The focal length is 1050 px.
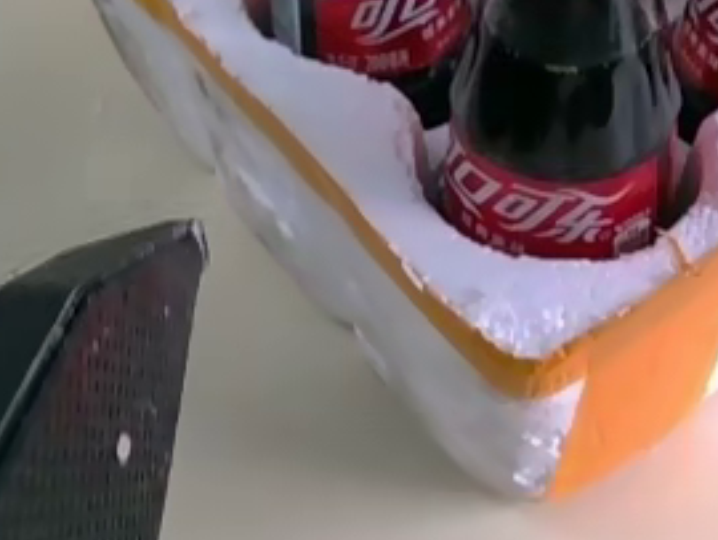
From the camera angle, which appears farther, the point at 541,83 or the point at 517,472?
the point at 517,472

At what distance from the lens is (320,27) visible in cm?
25.5

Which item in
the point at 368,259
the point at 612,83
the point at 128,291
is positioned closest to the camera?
the point at 128,291

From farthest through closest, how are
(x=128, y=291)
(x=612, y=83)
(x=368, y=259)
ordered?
(x=368, y=259), (x=612, y=83), (x=128, y=291)

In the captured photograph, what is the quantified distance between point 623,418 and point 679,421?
0.045 metres

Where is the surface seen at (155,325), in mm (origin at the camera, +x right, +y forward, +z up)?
(-17, 91, -5)

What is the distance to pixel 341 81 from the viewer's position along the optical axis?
9.78 inches

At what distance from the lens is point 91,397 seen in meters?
0.076

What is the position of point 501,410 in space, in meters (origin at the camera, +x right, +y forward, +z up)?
(0.031, 0.224, -0.030)

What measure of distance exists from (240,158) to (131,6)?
0.190 feet

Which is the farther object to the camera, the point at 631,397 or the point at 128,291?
the point at 631,397

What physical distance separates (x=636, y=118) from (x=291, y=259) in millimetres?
133

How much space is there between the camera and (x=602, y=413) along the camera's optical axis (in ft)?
0.795

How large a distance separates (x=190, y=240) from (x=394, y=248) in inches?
4.77

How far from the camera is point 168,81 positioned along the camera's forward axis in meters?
0.325

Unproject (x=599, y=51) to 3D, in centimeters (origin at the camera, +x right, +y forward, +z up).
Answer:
(4.5, 19.0, 4.1)

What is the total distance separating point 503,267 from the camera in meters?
0.216

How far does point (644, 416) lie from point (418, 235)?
0.088m

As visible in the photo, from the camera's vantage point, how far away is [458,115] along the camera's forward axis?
0.712 ft

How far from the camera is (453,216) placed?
0.230 m

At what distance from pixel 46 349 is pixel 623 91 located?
149 mm

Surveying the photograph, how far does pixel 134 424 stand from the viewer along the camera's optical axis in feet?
0.278
